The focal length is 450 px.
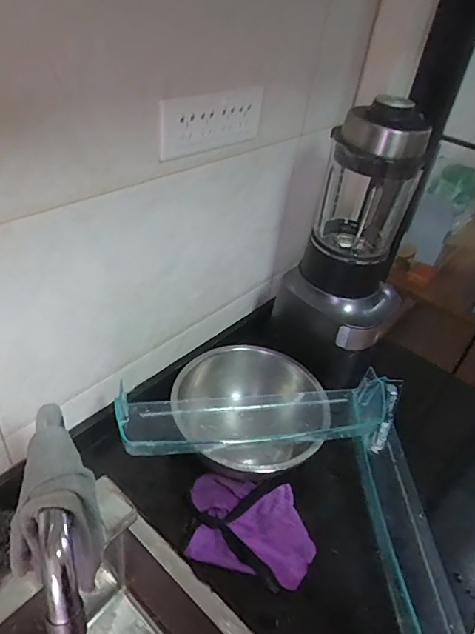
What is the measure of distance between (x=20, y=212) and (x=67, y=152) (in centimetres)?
8.2

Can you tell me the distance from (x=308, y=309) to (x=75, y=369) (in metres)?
0.41

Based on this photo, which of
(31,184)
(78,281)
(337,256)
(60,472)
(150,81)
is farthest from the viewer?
(337,256)

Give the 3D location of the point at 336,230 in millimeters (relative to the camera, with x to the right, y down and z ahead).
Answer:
(183, -159, 840)

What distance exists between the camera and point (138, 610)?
2.394ft

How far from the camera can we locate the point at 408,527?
69.8 centimetres

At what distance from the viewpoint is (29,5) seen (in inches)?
15.85

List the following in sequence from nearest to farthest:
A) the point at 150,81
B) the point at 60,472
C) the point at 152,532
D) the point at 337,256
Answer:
the point at 60,472
the point at 150,81
the point at 152,532
the point at 337,256

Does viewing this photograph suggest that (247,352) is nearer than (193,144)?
No

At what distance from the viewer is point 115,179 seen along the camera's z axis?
54.2cm

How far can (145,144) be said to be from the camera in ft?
1.79

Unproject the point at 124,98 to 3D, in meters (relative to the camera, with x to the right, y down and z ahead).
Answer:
(-0.125, -0.242, 0.503)

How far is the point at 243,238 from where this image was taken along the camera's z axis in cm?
83.2

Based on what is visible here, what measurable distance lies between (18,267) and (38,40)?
222 mm

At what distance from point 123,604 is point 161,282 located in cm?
52.2

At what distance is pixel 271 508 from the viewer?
651mm

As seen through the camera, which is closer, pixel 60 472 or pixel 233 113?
pixel 60 472

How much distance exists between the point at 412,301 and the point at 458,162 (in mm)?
380

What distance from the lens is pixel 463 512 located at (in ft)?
4.19

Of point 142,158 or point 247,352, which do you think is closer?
point 142,158

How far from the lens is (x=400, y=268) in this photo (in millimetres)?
1253

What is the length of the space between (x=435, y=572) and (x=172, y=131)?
0.70 meters

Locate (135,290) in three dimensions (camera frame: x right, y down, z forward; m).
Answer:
(-0.153, -0.039, 0.679)
